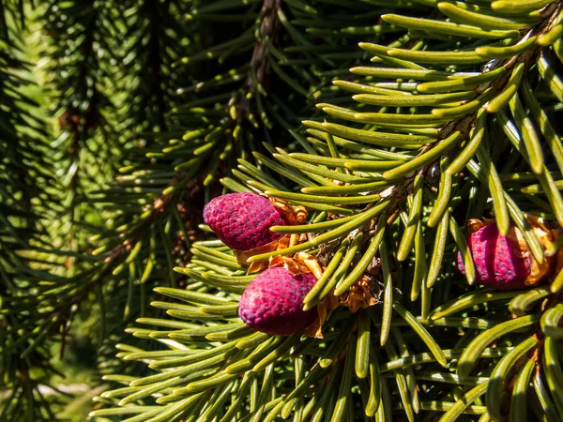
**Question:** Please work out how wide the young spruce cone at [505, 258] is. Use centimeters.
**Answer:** 1.1

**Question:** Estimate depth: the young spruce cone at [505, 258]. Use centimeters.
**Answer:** 14.6

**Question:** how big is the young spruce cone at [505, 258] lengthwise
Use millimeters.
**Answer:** 16

